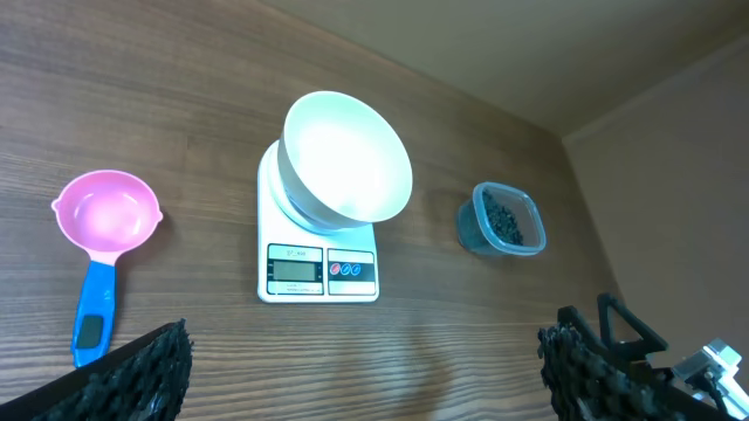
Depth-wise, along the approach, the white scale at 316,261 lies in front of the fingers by 29.7 cm.
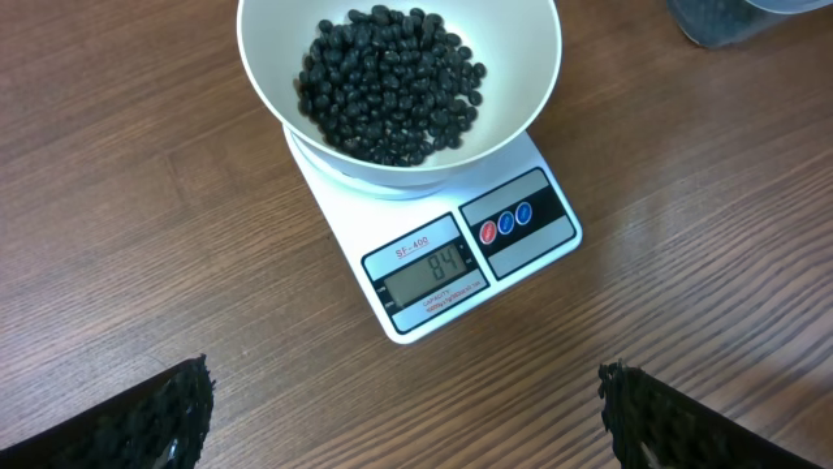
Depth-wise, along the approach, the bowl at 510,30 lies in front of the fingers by 22.2 cm.
